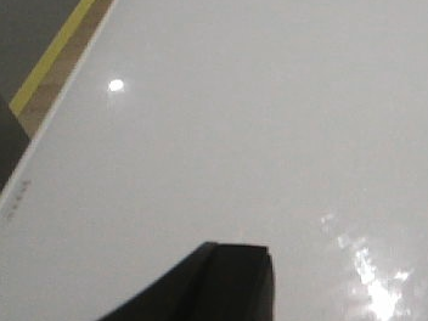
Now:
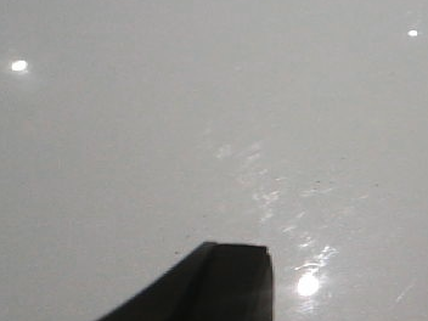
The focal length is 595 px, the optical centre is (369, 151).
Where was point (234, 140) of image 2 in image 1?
[347, 235]
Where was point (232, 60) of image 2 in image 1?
[343, 146]
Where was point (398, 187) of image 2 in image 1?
out of view
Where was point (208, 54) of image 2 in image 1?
[320, 139]
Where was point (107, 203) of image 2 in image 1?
hidden
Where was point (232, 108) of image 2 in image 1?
[345, 200]
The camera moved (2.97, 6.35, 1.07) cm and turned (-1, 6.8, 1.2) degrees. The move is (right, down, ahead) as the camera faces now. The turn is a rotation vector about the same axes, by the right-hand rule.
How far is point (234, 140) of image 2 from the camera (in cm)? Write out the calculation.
Same point in image 1: (347, 235)
Lens distortion: small
Without the rotation = (347, 235) rotated by (1, -6.8, -1.2) degrees = (277, 227)
Shift in y = 227 − 140 = 87 px
Pixels from centre = 227 − 151 = 76 px
Depth = (focal length × move down − pixels from centre × move ahead) / shift = (595 × 6.35 − 76 × 1.07) / 87 = (3778.25 − 81.32) / 87 = 3696.93 / 87 = 42.5 cm
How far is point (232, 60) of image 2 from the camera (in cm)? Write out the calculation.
Same point in image 1: (343, 146)
Lens distortion: small
Without the rotation = (343, 146) rotated by (1, -6.8, -1.2) degrees = (271, 137)
Shift in y = 137 − 60 = 77 px
Pixels from centre = 137 − 151 = -14 px
Depth = (focal length × move down − pixels from centre × move ahead) / shift = (595 × 6.35 − (-14) × 1.07) / 77 = (3778.25 − (-14.98)) / 77 = 3793.23 / 77 = 49.3 cm
